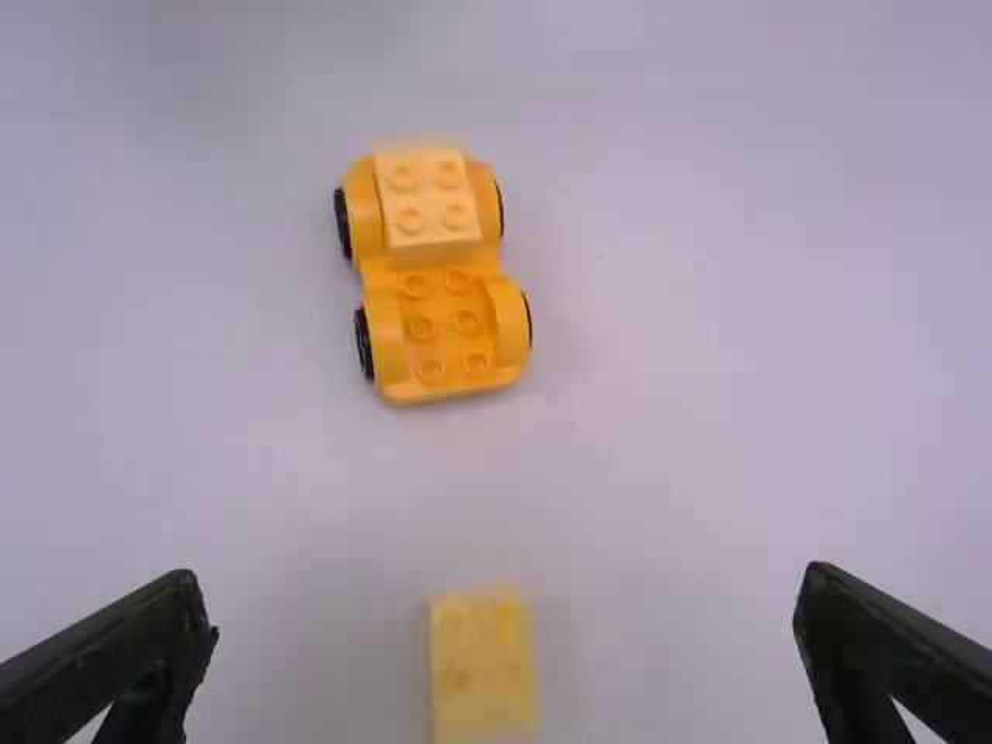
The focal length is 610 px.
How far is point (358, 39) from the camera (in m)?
0.266
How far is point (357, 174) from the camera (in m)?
0.214
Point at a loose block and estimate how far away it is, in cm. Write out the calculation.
Location: (482, 668)
Edge pixels: (430, 668), (533, 664)
Apparent size = √((533 − 430)² + (668 − 664)²) = 103 px
Actual size ≈ 3.3 cm
Distance from the camera = focal length × actual size / apparent size = 610 × 3.3 / 103 = 19.5 cm
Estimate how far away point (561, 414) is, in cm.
23.8
